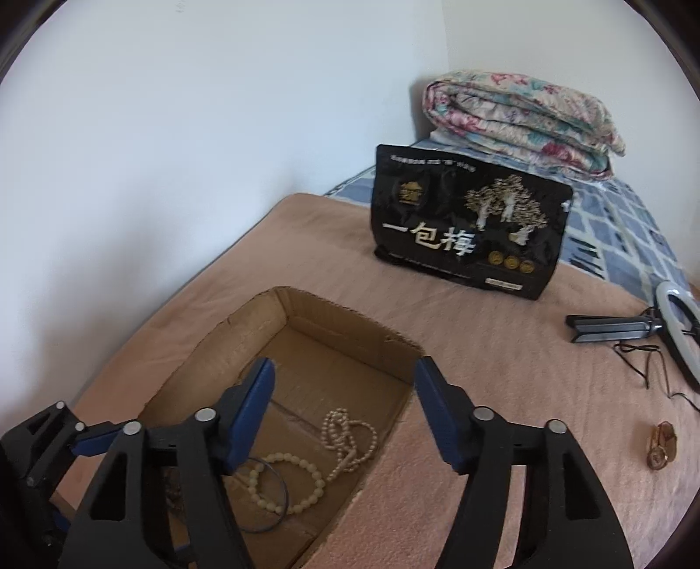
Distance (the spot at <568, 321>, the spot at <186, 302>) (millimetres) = 509
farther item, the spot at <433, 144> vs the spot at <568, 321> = spot at <433, 144>
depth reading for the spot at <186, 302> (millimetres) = 342
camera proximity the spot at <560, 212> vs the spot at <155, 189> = spot at <560, 212>
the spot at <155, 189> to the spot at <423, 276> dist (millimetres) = 389
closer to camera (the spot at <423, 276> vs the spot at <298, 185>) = spot at <423, 276>
